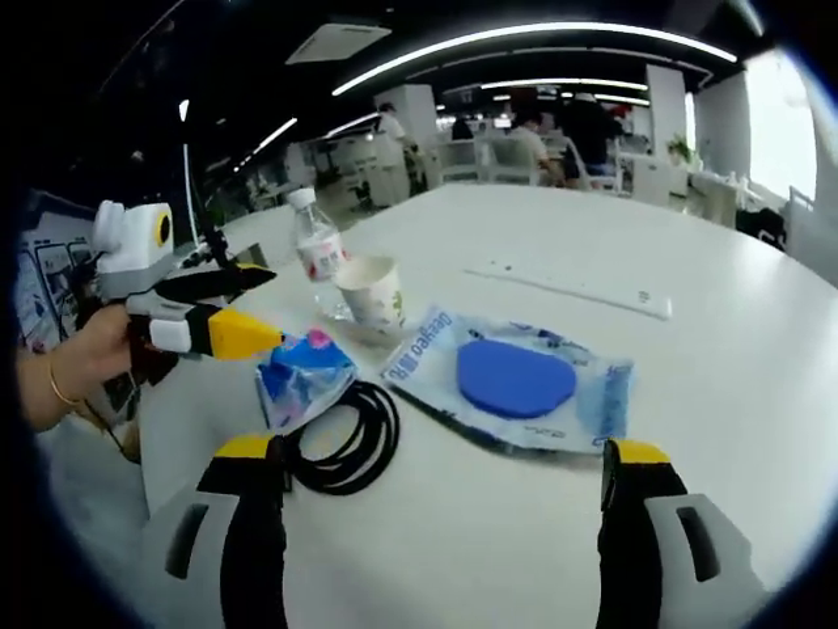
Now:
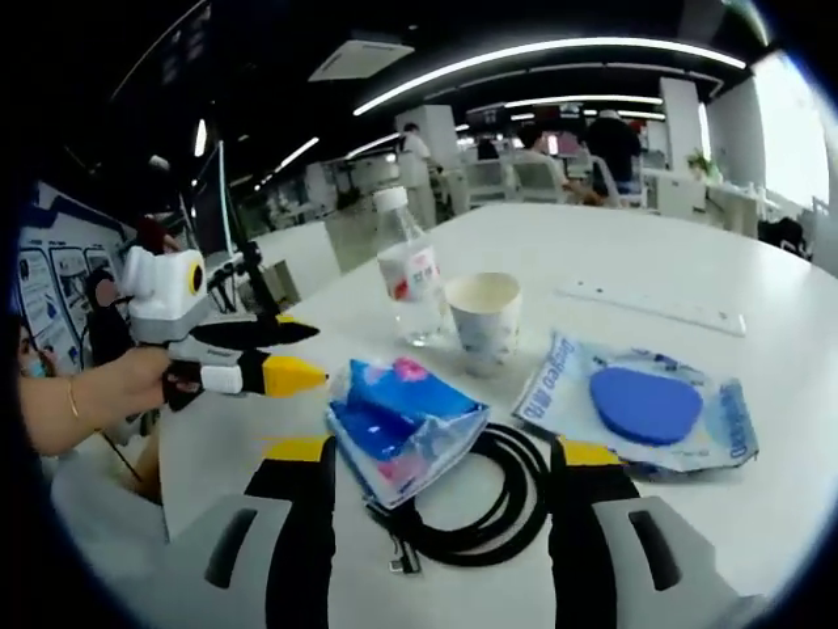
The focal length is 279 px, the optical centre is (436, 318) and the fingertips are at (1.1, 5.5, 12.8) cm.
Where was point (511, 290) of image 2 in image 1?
[382, 270]
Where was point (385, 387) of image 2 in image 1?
[294, 352]
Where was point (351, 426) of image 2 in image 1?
[269, 383]
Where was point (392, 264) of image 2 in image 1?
[305, 252]
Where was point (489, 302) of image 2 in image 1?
[364, 280]
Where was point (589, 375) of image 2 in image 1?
[460, 346]
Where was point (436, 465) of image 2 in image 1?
[309, 408]
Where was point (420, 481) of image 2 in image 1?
[298, 420]
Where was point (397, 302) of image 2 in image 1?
[313, 283]
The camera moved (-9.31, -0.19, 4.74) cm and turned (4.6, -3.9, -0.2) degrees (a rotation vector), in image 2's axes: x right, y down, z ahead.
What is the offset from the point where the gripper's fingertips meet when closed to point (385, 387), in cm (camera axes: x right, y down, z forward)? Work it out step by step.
In image 1: (294, 352)
Lens distortion: too large to triangulate
Estimated depth ≈ 24.3 cm
Right of the camera ≈ -4.6 cm
Down from the camera ≈ 6.2 cm
Offset = (right, down, depth) − fingertips = (-4.6, 6.2, 24.3) − (1.1, 5.5, 12.8) = (-5.7, 0.7, 11.5) cm
Would the fingertips close on that exact spot? no
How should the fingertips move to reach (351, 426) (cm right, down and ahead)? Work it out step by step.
In image 1: (269, 383)
Lens distortion: too large to triangulate
Estimated depth ≈ 21.8 cm
Right of the camera ≈ -7.2 cm
Down from the camera ≈ 9.2 cm
Offset = (right, down, depth) − fingertips = (-7.2, 9.2, 21.8) − (1.1, 5.5, 12.8) = (-8.3, 3.7, 9.0) cm
Would the fingertips close on that exact spot? no
